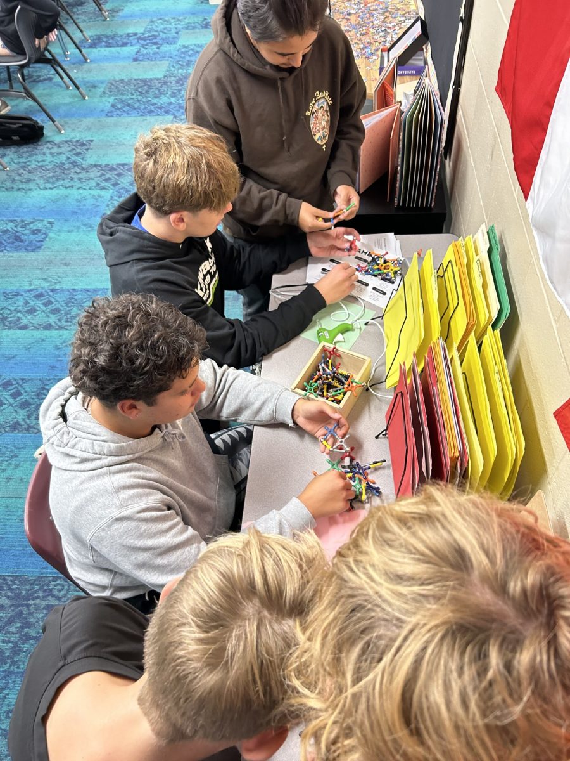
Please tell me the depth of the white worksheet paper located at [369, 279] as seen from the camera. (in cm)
179.8 cm

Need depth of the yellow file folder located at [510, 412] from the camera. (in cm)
126.0 cm

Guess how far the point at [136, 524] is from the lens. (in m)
1.297 m

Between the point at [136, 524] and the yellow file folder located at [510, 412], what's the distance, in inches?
26.5 in

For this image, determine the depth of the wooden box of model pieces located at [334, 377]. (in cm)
159.0 cm

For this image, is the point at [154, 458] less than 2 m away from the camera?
Yep

